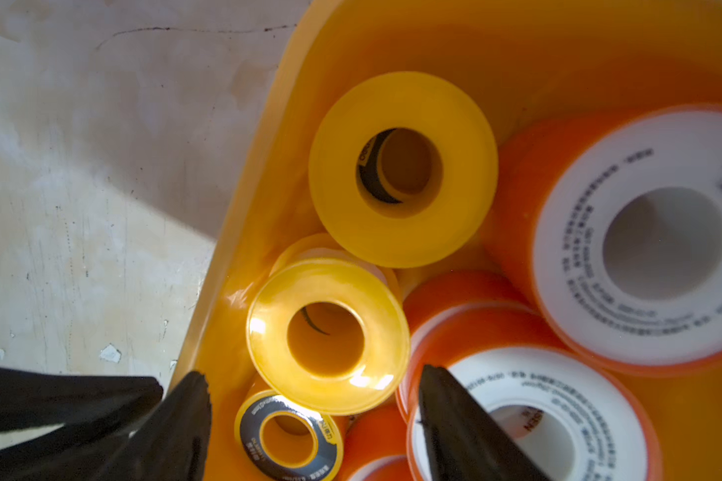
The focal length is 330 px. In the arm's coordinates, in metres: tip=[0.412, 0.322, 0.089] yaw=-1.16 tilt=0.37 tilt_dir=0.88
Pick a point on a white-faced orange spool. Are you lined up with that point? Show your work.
White-faced orange spool: pixel (641, 228)
Going straight down, the gripper lands at: (333, 329)
Offset right in the picture ≈ 0.098 m
Offset up in the picture ≈ 0.041 m
Picture right, in the arm's axes = (cos(yaw), sin(yaw)) = (cos(-1.16), sin(-1.16)) = (0.399, -0.917)
Picture up, in the arm's axes = (-sin(yaw), cos(yaw)) = (0.917, 0.399)
Move = offset right * picture right + offset up * picture up = 0.098 * (0.399, -0.917) + 0.041 * (0.917, 0.399) = (0.077, -0.074) m
New position = tip + move = (0.412, 0.322) + (0.077, -0.074) = (0.489, 0.248) m
Distance to move = sqrt(0.077^2 + (-0.074)^2) = 0.107 m
Lined up (within 0.02 m)? 0.107 >= 0.02, so no
